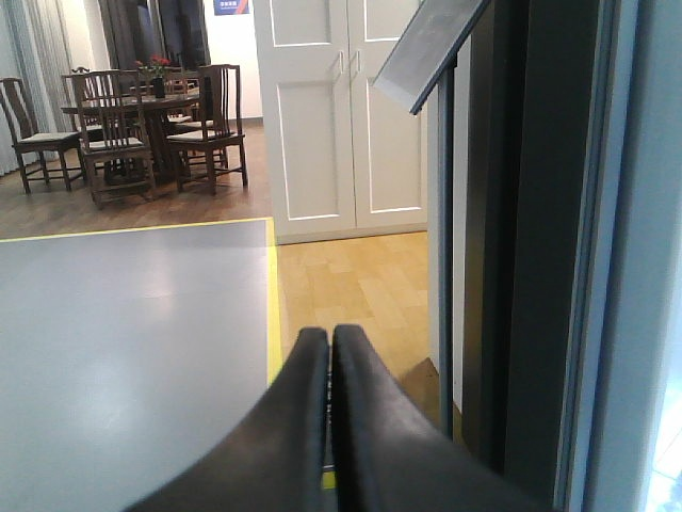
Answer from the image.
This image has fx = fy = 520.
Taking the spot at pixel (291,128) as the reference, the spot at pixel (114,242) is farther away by 0.44m.
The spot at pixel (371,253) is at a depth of 2.43m.
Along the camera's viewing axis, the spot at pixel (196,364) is 1.79m out.
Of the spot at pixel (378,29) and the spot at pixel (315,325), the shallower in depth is the spot at pixel (315,325).
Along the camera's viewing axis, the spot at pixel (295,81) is 2.36m out.
